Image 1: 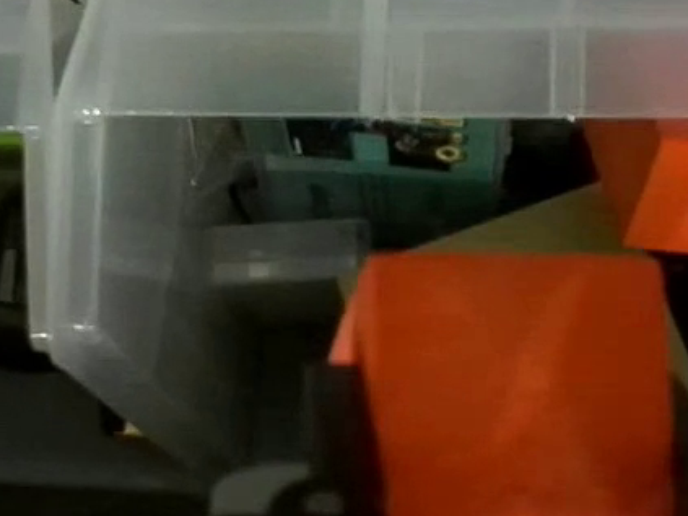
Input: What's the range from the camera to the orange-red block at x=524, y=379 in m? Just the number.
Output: 0.151
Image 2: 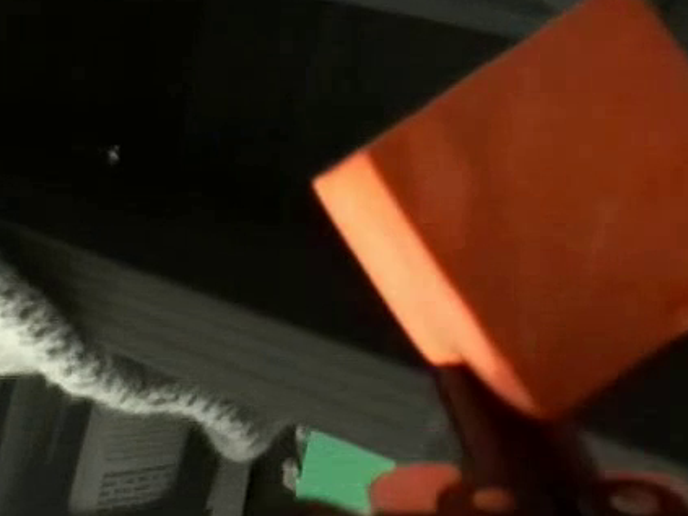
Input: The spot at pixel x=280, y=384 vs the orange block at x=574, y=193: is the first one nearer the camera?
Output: no
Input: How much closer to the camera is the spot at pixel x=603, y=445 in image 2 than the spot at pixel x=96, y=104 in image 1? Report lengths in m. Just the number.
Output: 0.054
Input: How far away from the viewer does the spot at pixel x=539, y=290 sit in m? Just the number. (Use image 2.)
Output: 0.151
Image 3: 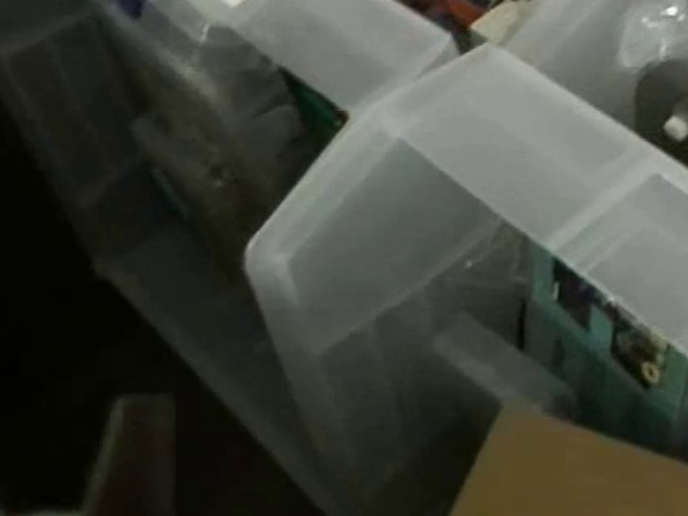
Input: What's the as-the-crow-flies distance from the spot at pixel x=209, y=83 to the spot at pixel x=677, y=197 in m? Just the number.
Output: 0.243
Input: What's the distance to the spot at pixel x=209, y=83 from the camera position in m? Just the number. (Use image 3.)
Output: 0.541
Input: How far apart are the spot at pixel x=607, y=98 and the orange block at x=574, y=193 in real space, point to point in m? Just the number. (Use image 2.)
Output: 0.013
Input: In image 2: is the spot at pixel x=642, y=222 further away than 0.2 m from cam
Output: no
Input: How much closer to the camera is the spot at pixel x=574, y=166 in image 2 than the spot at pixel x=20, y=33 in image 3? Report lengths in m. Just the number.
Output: 0.465
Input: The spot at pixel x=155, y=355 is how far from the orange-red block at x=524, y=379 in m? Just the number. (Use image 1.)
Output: 0.253
